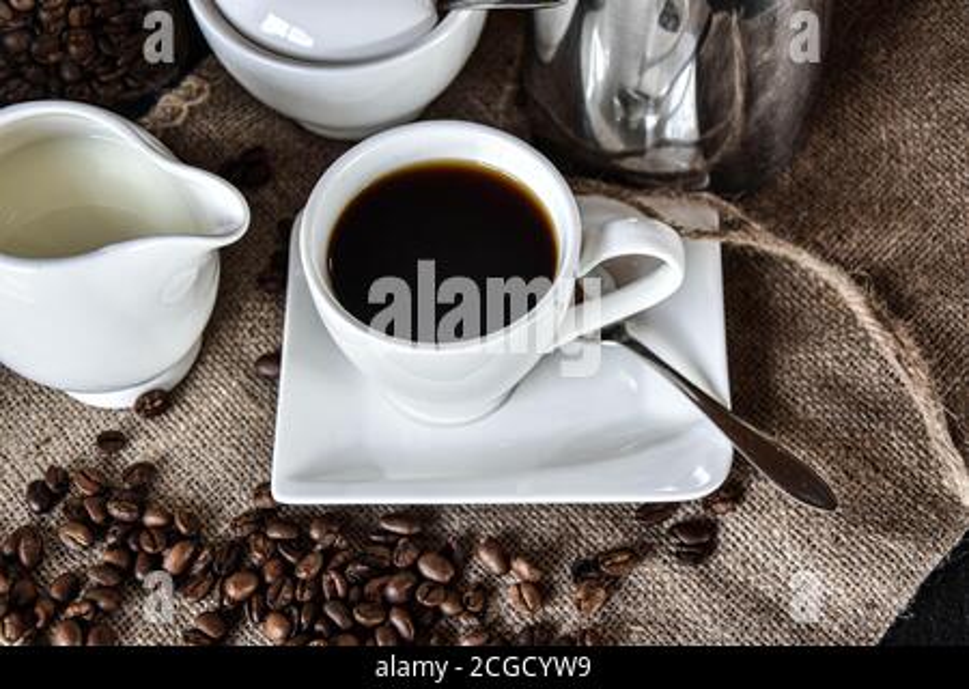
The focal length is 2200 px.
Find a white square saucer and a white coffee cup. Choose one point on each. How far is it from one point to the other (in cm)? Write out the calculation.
White square saucer: pixel (522, 433), depth ≈ 67.7 cm
White coffee cup: pixel (502, 349), depth ≈ 62.3 cm
Gap in the image plane ≈ 2.7 cm
Depth gap = 67.7 − 62.3 = 5.4 cm
Straight-line distance = √(gap in the image plane² + depth gap²) = √(2.7² + 5.4²) = 6.0 cm
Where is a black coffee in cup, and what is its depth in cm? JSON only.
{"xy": [442, 252], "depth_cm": 64.8}
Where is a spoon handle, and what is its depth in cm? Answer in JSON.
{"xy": [750, 440], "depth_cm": 65.9}
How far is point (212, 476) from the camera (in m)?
0.685
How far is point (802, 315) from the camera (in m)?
0.703
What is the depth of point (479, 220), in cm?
65.0
